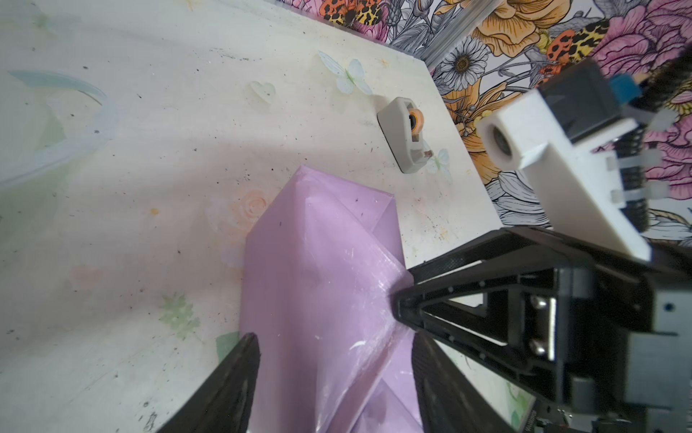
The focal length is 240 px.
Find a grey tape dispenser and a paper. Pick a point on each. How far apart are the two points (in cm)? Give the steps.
Grey tape dispenser: at (402, 132), depth: about 41.5 cm
Paper: at (318, 280), depth: about 12.3 cm
Gap in the image plane: about 19.6 cm
Depth gap = 41.5 - 12.3 = 29.2 cm
Distance = sqrt(gap in the image plane^2 + depth gap^2) = sqrt(19.6^2 + 29.2^2) = 35.2 cm
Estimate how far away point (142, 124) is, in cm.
22.8
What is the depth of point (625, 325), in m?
0.099
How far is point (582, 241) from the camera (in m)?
0.120
